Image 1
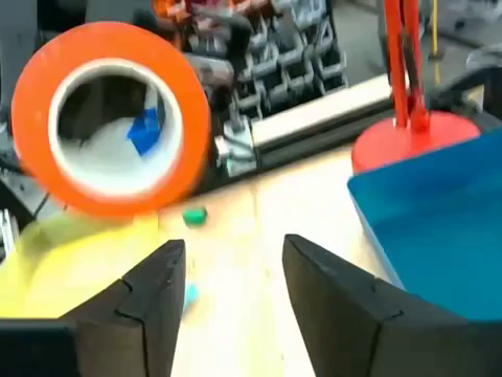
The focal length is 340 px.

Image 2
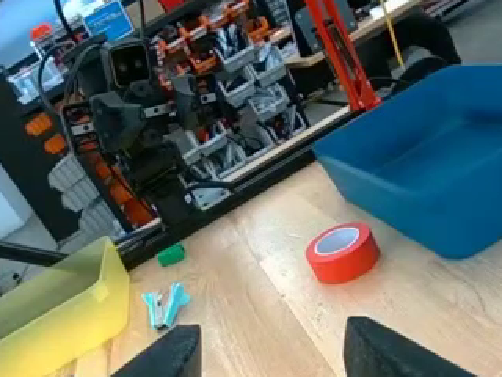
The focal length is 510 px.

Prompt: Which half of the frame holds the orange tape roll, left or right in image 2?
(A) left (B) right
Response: B

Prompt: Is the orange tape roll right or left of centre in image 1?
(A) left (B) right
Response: A

